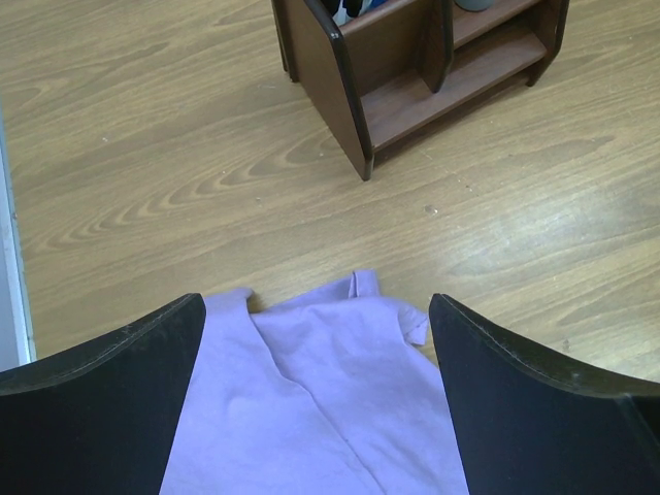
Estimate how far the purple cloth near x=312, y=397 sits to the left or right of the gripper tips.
Left 0.9 centimetres.
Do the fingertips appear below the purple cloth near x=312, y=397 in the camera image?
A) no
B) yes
A
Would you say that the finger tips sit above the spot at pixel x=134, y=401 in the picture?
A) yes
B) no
A
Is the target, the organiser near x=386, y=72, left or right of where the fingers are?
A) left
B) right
B
